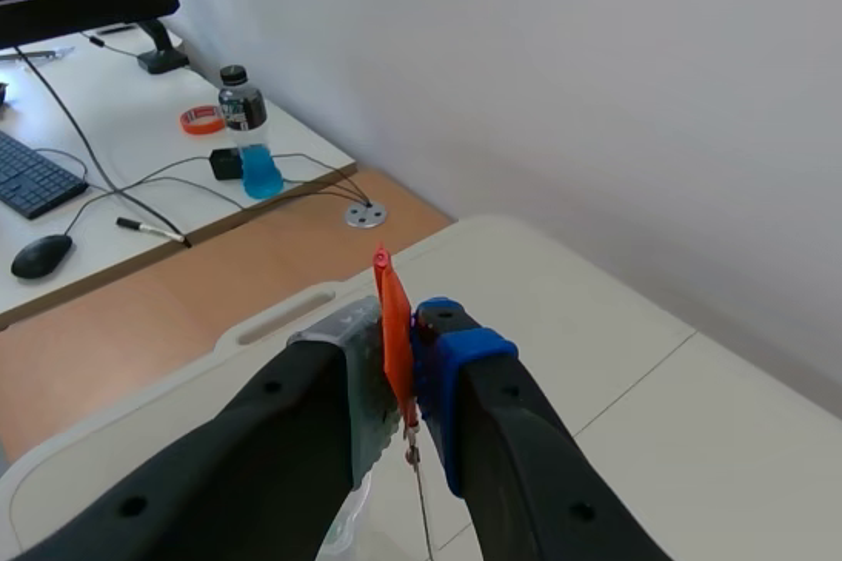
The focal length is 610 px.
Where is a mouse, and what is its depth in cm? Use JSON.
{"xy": [43, 255], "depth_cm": 92.6}
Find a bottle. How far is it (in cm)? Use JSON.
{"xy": [240, 100], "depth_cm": 94.4}
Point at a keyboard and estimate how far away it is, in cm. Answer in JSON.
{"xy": [33, 185], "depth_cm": 106.9}
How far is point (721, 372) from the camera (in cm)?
52.8
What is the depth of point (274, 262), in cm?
96.0
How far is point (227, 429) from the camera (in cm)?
7.8
